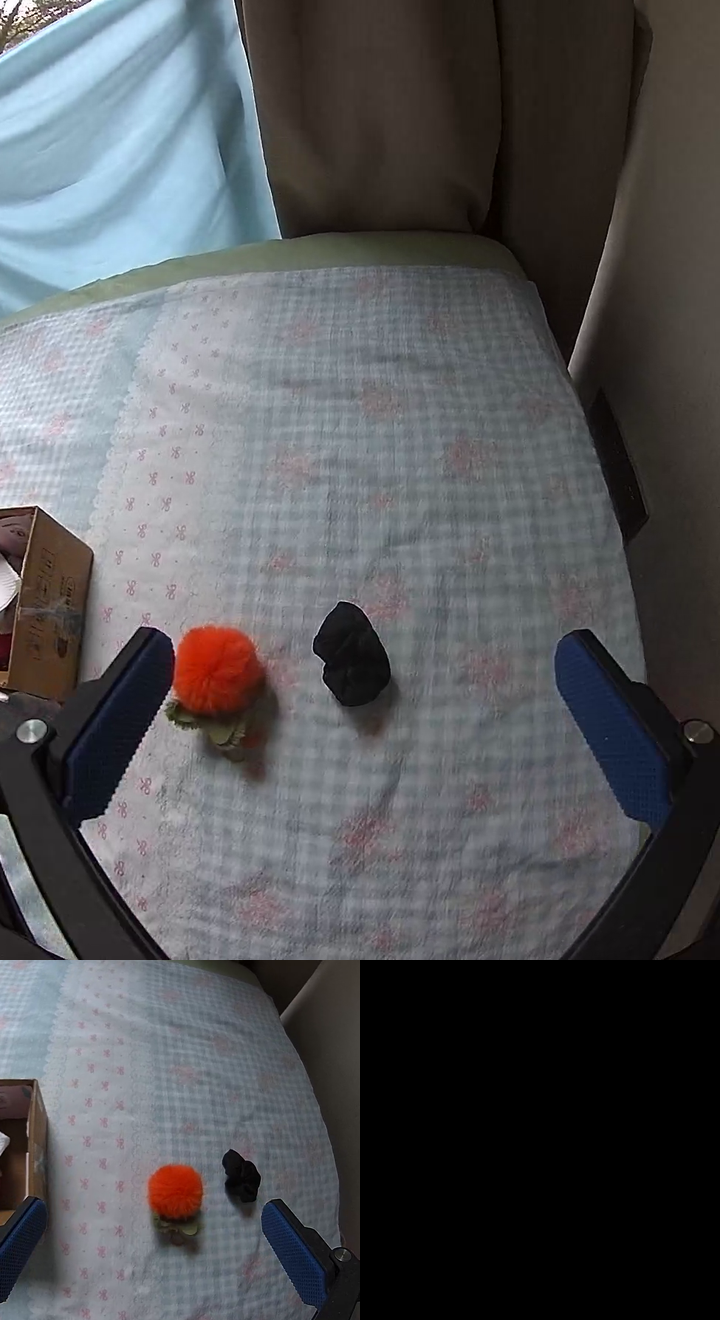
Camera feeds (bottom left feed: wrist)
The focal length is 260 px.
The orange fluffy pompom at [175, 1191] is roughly 6.9 centimeters across.
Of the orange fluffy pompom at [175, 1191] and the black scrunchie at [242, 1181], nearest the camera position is the orange fluffy pompom.
